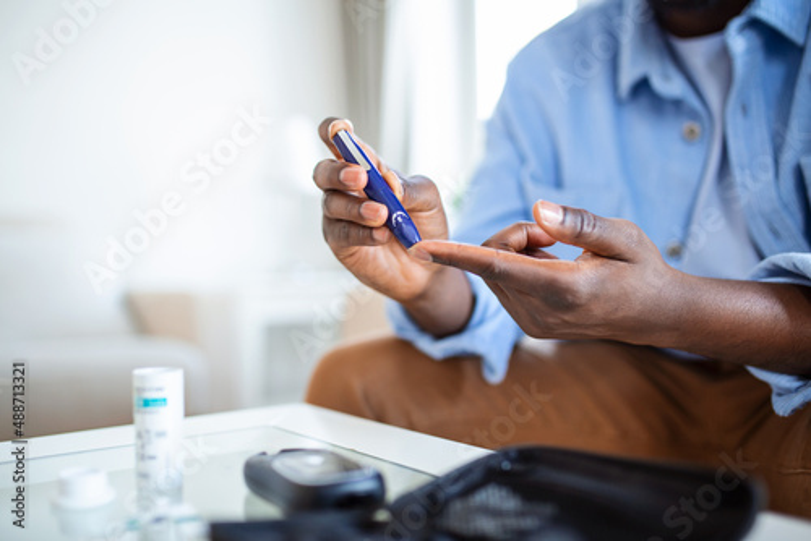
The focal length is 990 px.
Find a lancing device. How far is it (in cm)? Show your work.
Pixel: (378, 190)
Opposite edges: (339, 132), (416, 243)
Apparent span = √((416 − 339)² + (243 − 132)²) = 135 px
Actual span ≈ 10.6 cm
Depth = focal length × actual span ÷ apparent span = 990 × 10.6 ÷ 135 = 77.7 cm
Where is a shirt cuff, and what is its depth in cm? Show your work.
Pixel: (472, 337)
Opposite edges: (391, 324), (518, 339)
Apparent span = √((518 − 391)² + (339 − 324)²) = 128 px
Actual span ≈ 12.5 cm
Depth = focal length × actual span ÷ apparent span = 990 × 12.5 ÷ 128 = 96.7 cm
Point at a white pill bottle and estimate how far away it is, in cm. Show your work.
Pixel: (158, 436)
Opposite edges: (158, 368), (158, 507)
Apparent span = 507 − 368 = 139 px
Actual span ≈ 9.6 cm
Depth = focal length × actual span ÷ apparent span = 990 × 9.6 ÷ 139 = 68.4 cm
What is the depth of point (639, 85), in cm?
111.2
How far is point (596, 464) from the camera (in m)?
0.604
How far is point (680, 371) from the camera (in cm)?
98.2
